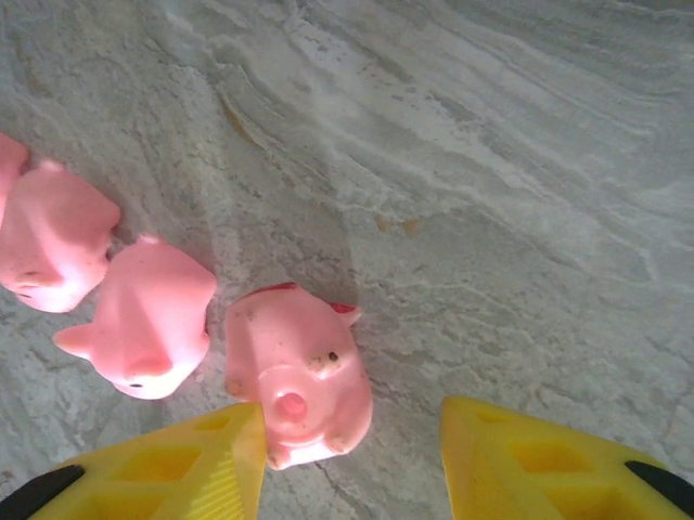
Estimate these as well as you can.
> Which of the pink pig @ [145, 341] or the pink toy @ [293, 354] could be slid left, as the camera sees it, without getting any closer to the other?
the pink pig
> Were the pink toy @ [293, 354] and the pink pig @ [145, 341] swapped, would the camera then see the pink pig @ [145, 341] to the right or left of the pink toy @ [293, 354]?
right
